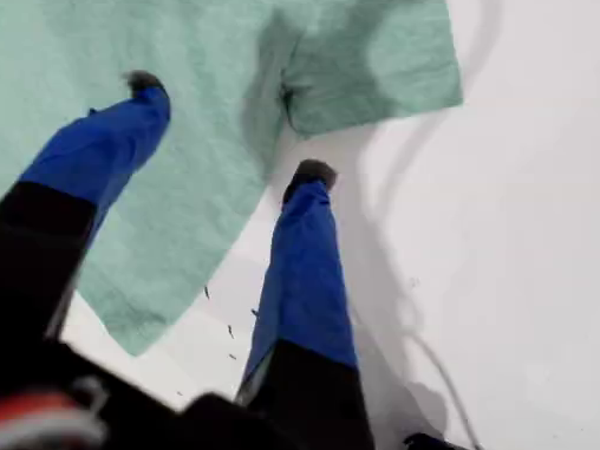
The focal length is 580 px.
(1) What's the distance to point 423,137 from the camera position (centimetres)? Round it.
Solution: Looks like 30 centimetres.
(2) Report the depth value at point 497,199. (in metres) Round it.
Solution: Around 0.30 metres.
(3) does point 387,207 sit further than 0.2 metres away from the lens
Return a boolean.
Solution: true
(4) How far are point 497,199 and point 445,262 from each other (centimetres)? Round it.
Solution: They're about 4 centimetres apart.
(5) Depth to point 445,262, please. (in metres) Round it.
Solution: It's about 0.32 metres away.
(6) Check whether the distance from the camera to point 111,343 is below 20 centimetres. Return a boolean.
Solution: false
